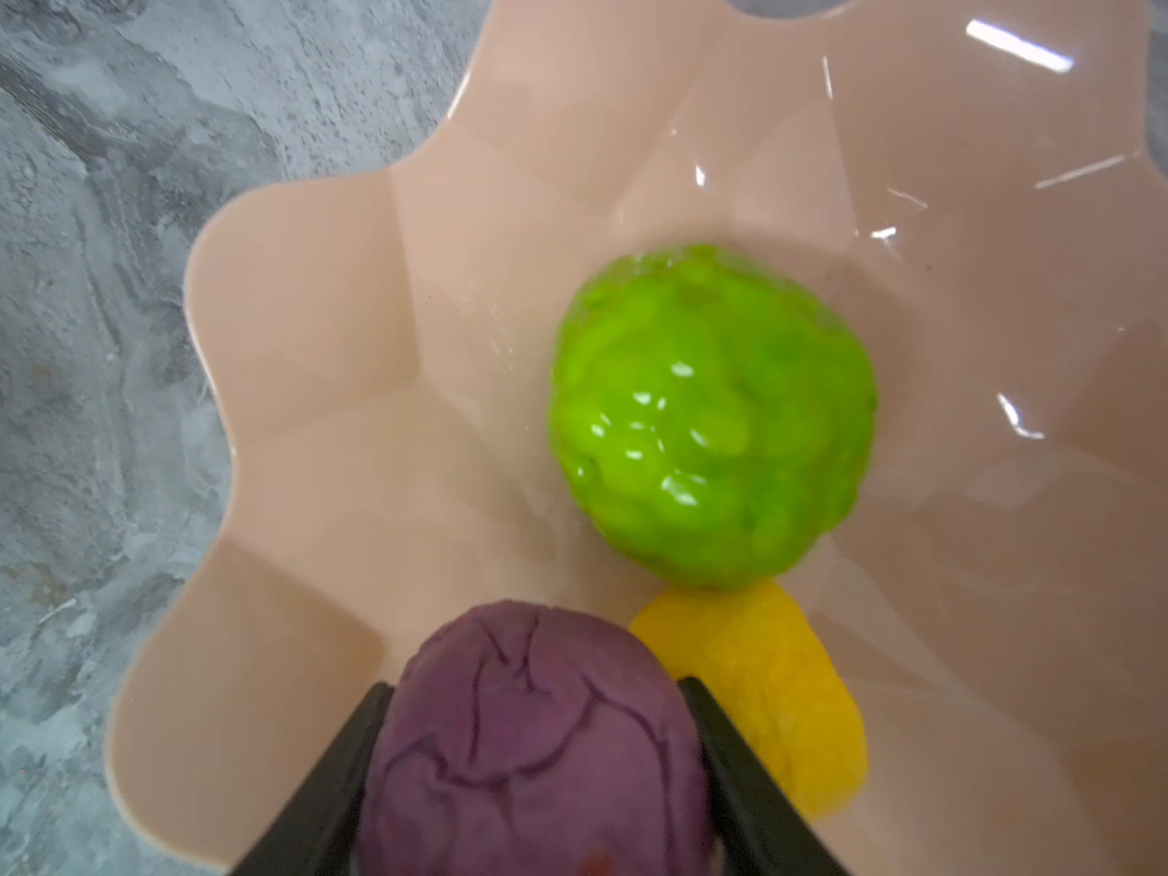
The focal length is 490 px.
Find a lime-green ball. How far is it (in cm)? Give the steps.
Pixel: (710, 415)
Endpoints: (639, 562), (770, 275)
Span in the image = √((770 - 639)² + (562 - 275)²) = 315 px
Actual span ≈ 5.7 cm
Distance = focal length × actual span / span in the image = 490 × 5.7 / 315 = 8.9 cm
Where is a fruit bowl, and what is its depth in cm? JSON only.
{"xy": [313, 317], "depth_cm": 11.7}
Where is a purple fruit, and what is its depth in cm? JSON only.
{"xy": [535, 764], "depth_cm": 6.9}
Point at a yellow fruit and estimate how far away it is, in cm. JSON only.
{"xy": [771, 704], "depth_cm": 10.0}
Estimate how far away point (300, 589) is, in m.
0.12
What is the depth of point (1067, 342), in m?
0.11
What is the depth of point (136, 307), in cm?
17.9
